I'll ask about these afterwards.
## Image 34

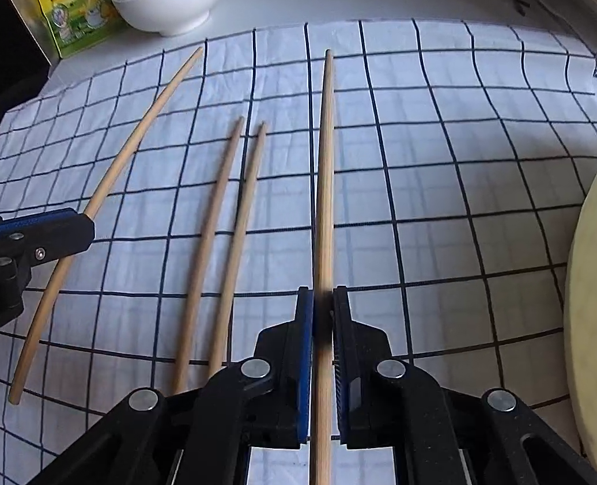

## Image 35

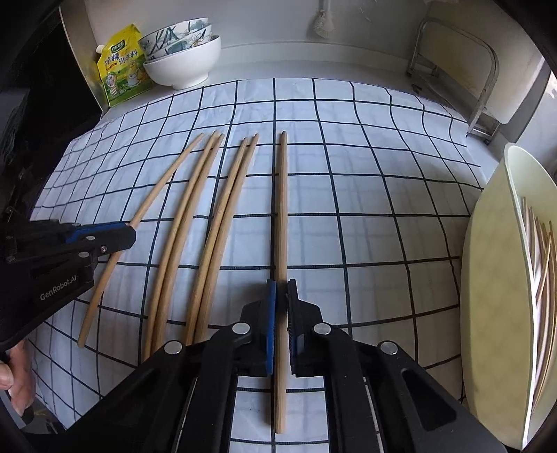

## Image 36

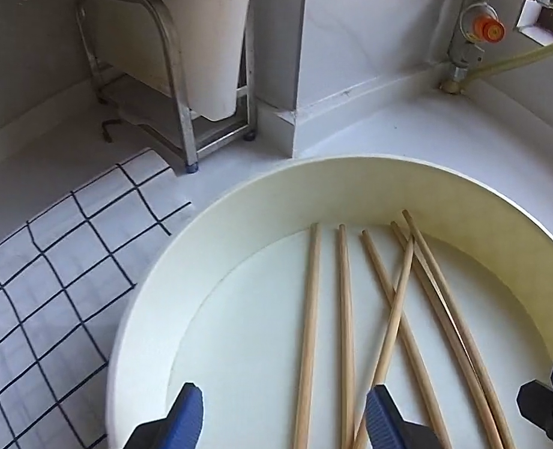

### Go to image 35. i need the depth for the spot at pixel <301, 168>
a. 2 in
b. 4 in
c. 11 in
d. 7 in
d

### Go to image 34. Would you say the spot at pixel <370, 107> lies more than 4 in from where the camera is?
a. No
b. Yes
b

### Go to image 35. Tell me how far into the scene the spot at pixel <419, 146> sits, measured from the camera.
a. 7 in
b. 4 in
a

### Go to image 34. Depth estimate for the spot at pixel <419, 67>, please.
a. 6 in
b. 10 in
b

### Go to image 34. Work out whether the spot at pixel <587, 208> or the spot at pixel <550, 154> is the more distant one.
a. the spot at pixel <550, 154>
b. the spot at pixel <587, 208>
a

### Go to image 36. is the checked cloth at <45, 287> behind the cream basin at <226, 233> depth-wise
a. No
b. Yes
b

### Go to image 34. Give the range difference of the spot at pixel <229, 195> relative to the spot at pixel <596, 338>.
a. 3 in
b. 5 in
b

